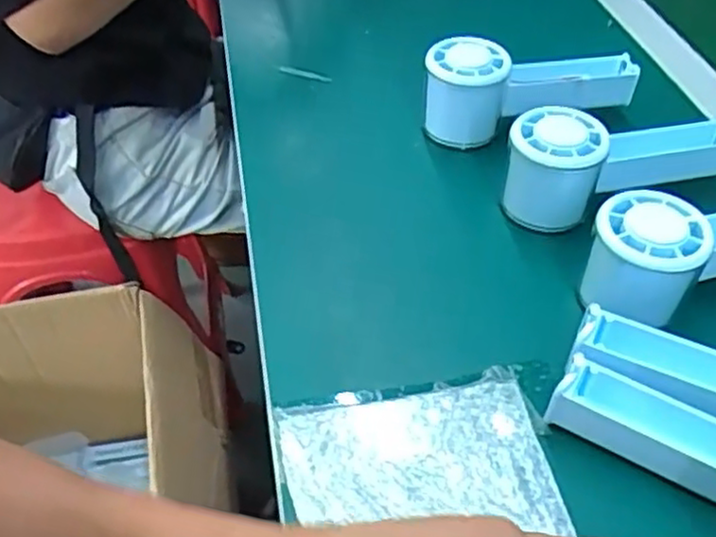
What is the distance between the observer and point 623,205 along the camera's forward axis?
0.374 metres

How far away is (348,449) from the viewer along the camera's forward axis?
33.6 cm

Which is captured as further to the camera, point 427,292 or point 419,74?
point 427,292

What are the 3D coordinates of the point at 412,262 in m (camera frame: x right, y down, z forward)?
(0.050, -0.006, 0.636)

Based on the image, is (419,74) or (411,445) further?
(419,74)

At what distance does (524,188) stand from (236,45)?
322mm

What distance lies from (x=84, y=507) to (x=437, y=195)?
0.354 metres

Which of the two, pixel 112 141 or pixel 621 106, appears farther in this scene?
pixel 112 141

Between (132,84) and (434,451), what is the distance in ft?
1.787

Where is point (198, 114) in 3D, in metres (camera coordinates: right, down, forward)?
(-0.185, -0.177, 0.809)

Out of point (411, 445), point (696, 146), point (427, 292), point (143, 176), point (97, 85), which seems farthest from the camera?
point (143, 176)

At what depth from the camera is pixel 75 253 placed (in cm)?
86.3

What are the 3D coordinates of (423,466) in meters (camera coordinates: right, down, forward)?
(0.031, 0.093, 0.329)

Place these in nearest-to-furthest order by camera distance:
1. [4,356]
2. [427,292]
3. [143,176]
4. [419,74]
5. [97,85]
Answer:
1. [419,74]
2. [427,292]
3. [97,85]
4. [143,176]
5. [4,356]

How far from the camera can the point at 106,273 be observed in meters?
0.874

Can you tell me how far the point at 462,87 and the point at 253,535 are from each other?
32.1cm

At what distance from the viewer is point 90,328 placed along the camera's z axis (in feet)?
2.762

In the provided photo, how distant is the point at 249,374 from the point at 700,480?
101.6 cm

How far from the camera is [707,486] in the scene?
1.034ft

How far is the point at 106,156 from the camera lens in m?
0.752

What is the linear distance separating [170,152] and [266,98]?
0.201 metres

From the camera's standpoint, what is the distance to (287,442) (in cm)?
34.1

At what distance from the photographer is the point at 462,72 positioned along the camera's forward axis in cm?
46.2
